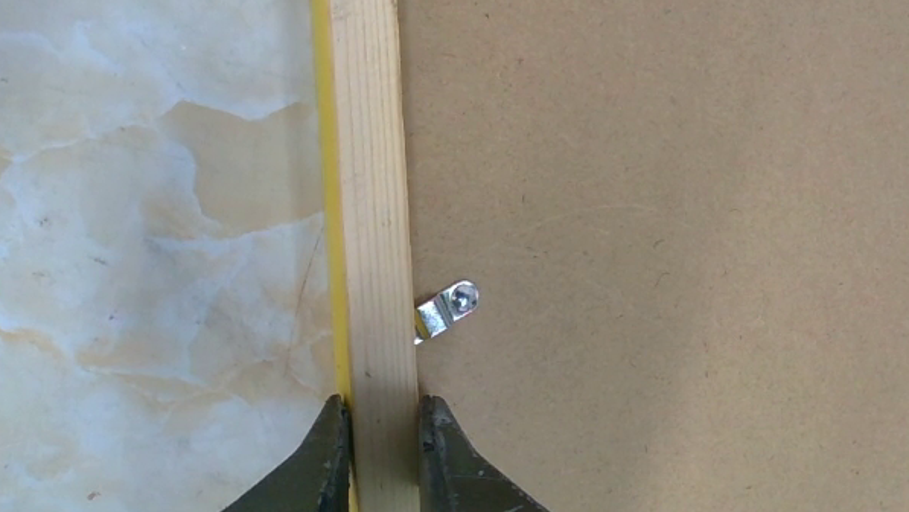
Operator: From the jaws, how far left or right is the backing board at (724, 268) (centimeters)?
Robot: right by 8.9
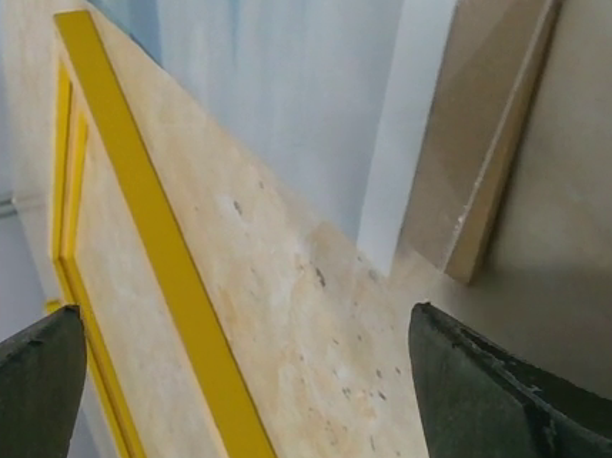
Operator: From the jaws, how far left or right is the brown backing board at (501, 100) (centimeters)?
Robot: right by 4.9
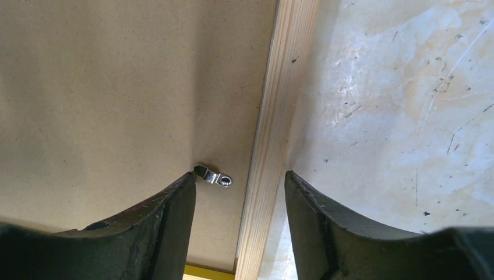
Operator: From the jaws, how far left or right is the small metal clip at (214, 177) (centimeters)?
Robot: left by 1.6
